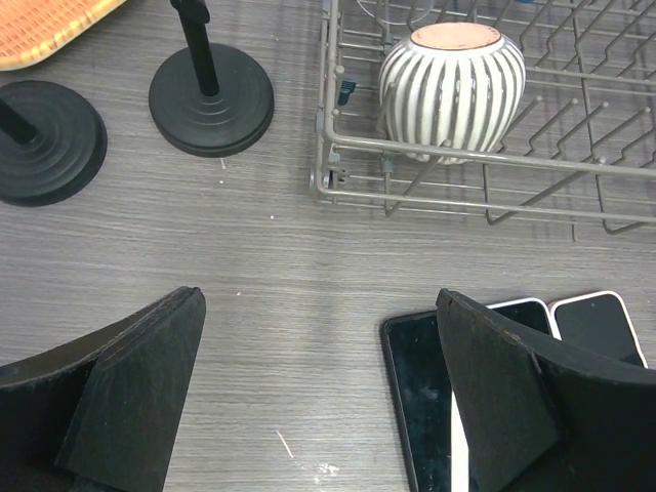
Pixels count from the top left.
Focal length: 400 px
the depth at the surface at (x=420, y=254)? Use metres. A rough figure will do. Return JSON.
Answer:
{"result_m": 0.36}
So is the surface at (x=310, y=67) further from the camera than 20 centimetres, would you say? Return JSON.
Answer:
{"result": true}
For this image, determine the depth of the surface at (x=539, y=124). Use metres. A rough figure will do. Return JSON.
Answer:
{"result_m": 0.41}
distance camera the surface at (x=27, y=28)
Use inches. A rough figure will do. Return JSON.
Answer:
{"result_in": 14}
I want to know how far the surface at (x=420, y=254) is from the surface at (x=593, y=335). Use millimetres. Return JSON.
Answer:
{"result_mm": 168}
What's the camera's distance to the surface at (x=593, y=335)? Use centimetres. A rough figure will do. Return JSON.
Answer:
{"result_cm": 35}
